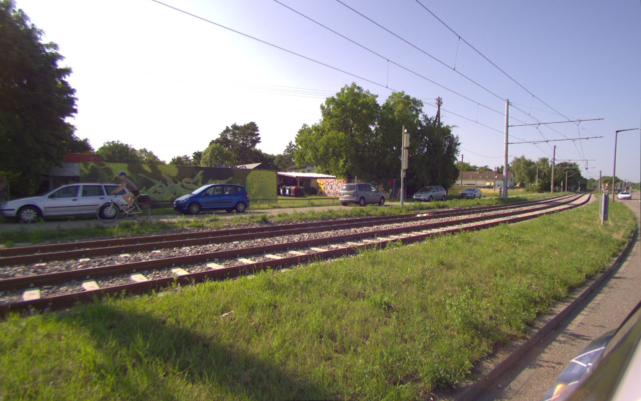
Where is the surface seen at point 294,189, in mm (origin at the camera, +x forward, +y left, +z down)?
(46252, 3041, -900)

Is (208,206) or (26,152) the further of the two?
(26,152)

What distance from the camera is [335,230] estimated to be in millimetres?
10881

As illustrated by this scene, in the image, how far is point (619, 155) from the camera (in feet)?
130

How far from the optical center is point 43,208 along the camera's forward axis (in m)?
12.4

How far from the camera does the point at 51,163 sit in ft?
84.3

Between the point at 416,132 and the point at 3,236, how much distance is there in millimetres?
37992

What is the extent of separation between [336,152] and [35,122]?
25538mm

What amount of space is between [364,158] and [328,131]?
5103 millimetres

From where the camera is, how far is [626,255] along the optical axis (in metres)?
8.12

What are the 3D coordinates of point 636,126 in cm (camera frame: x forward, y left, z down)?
(3877, -3750, -787)

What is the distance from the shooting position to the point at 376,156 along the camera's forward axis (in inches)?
1522

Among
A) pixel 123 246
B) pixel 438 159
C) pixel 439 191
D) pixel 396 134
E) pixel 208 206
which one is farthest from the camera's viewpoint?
pixel 438 159

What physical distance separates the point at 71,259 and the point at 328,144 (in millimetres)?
31664

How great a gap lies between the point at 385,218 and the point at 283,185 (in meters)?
34.9

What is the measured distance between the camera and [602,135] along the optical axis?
94.9ft

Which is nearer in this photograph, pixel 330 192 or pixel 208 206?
pixel 208 206

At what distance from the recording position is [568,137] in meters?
30.5

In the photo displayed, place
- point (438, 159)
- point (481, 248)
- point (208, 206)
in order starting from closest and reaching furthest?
point (481, 248), point (208, 206), point (438, 159)

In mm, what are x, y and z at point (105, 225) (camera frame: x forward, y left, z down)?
(11234, 7127, 935)

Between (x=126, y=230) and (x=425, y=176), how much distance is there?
33446mm

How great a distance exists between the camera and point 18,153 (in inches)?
1022

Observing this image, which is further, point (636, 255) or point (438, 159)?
point (438, 159)
